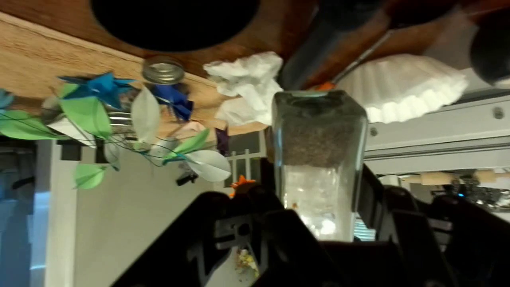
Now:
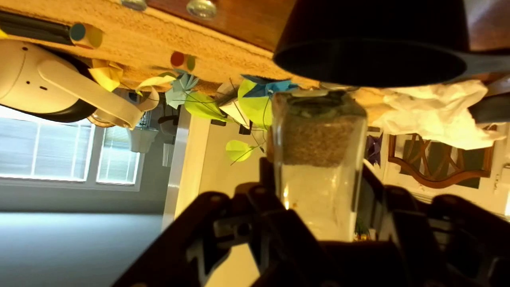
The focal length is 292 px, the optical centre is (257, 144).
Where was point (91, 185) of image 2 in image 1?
out of view
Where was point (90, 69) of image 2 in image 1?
out of view
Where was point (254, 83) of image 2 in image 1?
[76, 85]
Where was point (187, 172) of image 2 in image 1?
[54, 235]
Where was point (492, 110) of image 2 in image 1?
[290, 75]
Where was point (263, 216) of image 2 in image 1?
on the gripper
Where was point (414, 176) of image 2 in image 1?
hidden
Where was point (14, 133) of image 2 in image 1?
out of view
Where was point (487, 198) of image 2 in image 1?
hidden
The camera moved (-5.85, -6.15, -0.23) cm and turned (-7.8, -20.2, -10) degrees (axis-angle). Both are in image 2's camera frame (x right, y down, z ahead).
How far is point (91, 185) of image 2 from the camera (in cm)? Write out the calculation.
Same point in image 1: out of view, so can't triangulate
Estimated depth ~ 455.8 cm
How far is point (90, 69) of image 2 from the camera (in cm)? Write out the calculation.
Same point in image 1: out of view, so can't triangulate
Estimated depth ~ 41.8 cm
